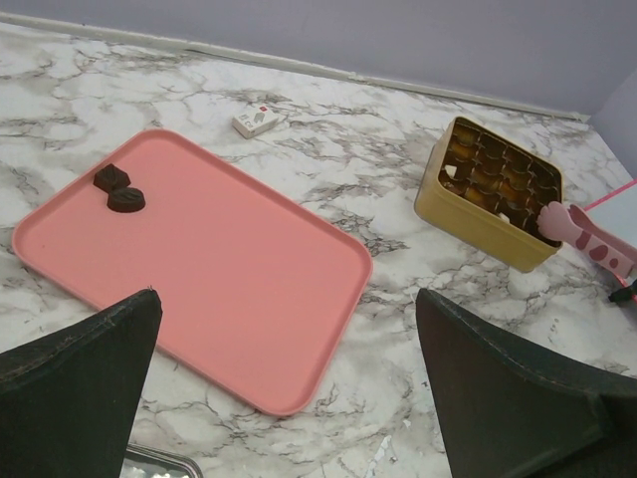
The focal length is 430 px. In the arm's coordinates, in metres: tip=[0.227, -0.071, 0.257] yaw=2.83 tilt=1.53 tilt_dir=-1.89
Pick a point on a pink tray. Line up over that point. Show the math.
Pink tray: pixel (258, 274)
Spot straight below the gripper: (208, 453)
Offset right in the image ≈ 0.029 m
Offset up in the image ≈ 0.169 m
Image right, in the arm's axes = (cos(yaw), sin(yaw)) = (cos(2.83), sin(2.83)) = (-0.952, 0.307)
Image up, in the arm's axes = (-sin(yaw), cos(yaw)) = (-0.307, -0.952)
Move = offset right × image right + offset up × image up = 0.029 × (-0.952, 0.307) + 0.169 × (-0.307, -0.952) = (-0.079, -0.152) m
Goal = tip + move = (0.227, -0.071) + (-0.079, -0.152) = (0.148, -0.223) m
Distance to move = √((-0.079)² + (-0.152)²) = 0.171 m
Already lined up (within 0.02 m)? 0.171 ≥ 0.02, so no
